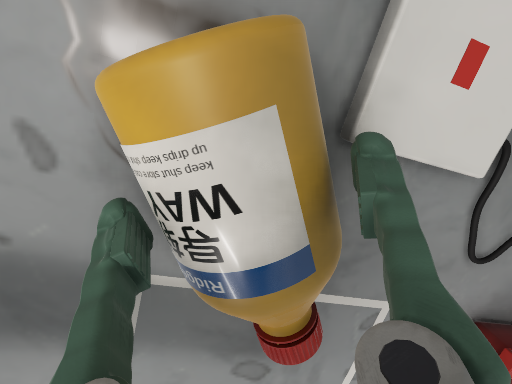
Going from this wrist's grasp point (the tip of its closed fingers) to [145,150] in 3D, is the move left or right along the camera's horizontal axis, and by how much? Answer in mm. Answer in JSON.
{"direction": "left", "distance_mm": 31}

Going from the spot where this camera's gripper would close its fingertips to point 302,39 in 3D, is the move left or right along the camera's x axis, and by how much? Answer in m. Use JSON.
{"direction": "right", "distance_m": 0.021}

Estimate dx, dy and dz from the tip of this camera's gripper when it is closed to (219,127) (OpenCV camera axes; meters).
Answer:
(-0.005, -0.019, -0.052)

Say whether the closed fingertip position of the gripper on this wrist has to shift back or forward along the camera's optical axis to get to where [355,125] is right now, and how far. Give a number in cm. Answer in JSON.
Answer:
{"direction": "forward", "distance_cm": 2.9}

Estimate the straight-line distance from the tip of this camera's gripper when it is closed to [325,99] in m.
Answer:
0.082

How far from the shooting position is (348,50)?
0.535ft

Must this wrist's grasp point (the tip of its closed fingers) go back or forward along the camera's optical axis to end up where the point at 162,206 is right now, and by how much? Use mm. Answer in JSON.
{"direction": "back", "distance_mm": 32}

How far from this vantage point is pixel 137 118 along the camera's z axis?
0.087 meters

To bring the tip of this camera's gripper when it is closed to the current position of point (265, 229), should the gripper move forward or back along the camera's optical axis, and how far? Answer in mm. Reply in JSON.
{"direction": "back", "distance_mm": 36}

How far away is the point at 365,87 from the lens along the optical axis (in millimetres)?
161

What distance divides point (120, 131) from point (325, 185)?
79 mm

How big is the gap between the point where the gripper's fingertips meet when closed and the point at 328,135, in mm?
77

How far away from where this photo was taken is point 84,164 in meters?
0.160

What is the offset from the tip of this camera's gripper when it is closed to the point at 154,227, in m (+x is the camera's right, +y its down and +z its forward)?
(-0.060, 0.023, 0.046)

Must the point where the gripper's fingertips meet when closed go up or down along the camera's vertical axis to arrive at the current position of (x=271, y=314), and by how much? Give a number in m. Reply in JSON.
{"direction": "down", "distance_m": 0.053}

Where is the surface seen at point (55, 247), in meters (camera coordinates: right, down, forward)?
(-0.125, 0.035, 0.175)

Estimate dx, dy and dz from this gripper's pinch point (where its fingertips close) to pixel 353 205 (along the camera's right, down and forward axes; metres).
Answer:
(0.076, 0.010, 0.067)

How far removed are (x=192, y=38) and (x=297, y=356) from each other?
16.4 cm

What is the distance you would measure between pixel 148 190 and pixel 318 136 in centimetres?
6.7

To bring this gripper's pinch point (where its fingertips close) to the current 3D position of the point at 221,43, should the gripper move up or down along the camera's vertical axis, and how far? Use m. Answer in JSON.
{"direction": "up", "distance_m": 0.040}
